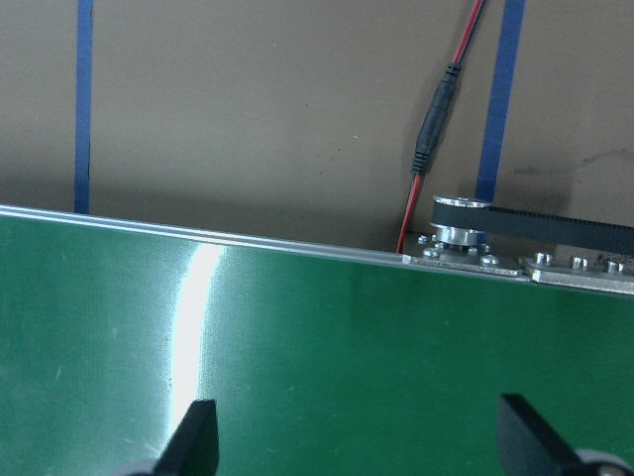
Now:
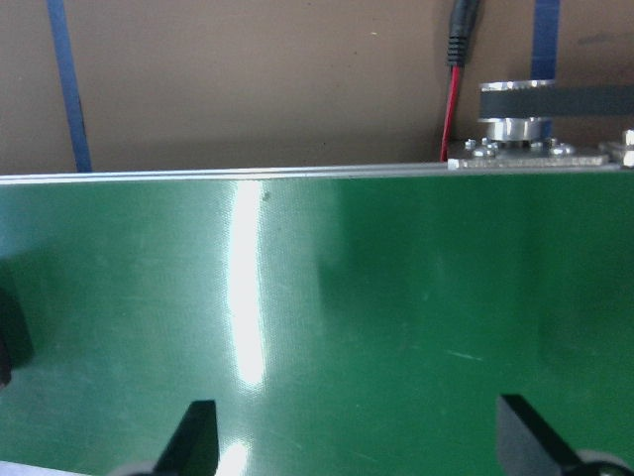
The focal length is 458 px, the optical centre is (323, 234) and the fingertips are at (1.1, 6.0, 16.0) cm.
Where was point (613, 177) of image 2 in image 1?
[524, 286]
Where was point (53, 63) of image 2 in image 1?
[72, 112]
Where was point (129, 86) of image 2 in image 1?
[138, 143]
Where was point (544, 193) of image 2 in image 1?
[472, 291]
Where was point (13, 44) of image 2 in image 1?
[37, 88]
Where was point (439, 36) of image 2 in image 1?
[407, 149]
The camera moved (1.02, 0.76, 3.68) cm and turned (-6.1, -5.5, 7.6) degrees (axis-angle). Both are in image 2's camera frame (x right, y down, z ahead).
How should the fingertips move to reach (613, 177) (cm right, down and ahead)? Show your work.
Same point in image 1: (524, 286)
Lens distortion: small
With the camera's turn undone = (524, 286) rotated by (6.1, 5.5, -7.6) degrees = (580, 207)
Shift in x = 580 - 613 = -33 px
Pixels from centre = 580 - 323 = 257 px
Depth = (focal length · move right - pixels from centre · move ahead) / shift = (458 · 1.02 - 257 · 3.68) / (-33) = (467.16 - 945.76) / (-33) = -478.6 / (-33) = 14.5 cm
Right of the camera = (x - centre x) · depth / focal length = (613 - 323) · 14.5 / 458 = 9.2 cm
Down from the camera = (y - centre y) · depth / focal length = (177 - 234) · 14.5 / 458 = -1.8 cm
Offset = (right, down, depth) - fingertips = (9.2, -1.8, 14.5) - (1.1, 6.0, 16.0) = (8.1, -7.8, -1.5) cm
Between the fingers? no
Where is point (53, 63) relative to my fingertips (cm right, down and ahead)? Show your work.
Same point in image 1: (72, 112)
Lens distortion: small
With the camera's turn undone = (72, 112) rotated by (6.1, 5.5, -7.6) degrees = (103, 97)
Shift in x = 103 - 53 = 50 px
Pixels from centre = 103 - 323 = -220 px
Depth = (focal length · move right - pixels from centre · move ahead) / shift = (458 · 1.02 - (-220) · 3.68) / 50 = (467.16 - (-809.6)) / 50 = 1276.76 / 50 = 25.5 cm
Right of the camera = (x - centre x) · depth / focal length = (53 - 323) · 25.5 / 458 = -15.0 cm
Down from the camera = (y - centre y) · depth / focal length = (63 - 234) · 25.5 / 458 = -9.5 cm
Offset = (right, down, depth) - fingertips = (-15.0, -9.5, 25.5) - (1.1, 6.0, 16.0) = (-16.1, -15.5, 9.5) cm
Between the fingers? no
